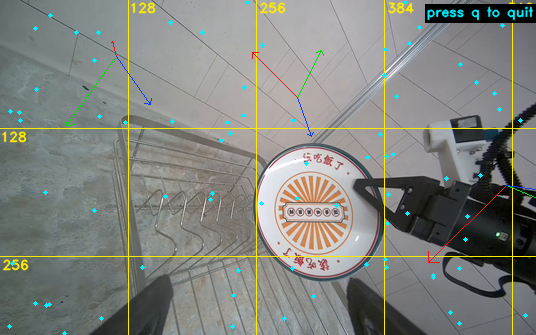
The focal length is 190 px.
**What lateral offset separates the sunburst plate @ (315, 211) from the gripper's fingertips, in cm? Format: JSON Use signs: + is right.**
{"right_cm": 8.5}

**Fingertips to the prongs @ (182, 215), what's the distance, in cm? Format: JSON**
{"result_cm": 25.8}

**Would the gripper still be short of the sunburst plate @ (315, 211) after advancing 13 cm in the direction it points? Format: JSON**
{"result": true}

